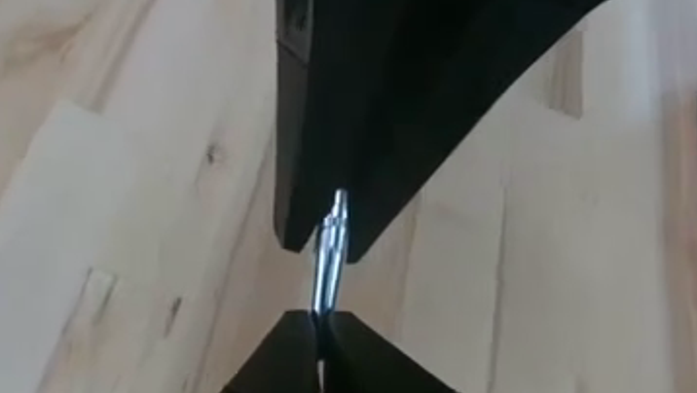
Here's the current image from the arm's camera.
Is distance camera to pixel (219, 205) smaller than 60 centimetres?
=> Yes.
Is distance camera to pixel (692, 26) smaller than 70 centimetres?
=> Yes.
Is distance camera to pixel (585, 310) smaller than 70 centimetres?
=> Yes.
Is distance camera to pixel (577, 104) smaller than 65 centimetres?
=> Yes.
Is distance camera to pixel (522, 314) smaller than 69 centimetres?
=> Yes.
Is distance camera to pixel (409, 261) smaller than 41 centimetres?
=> Yes.
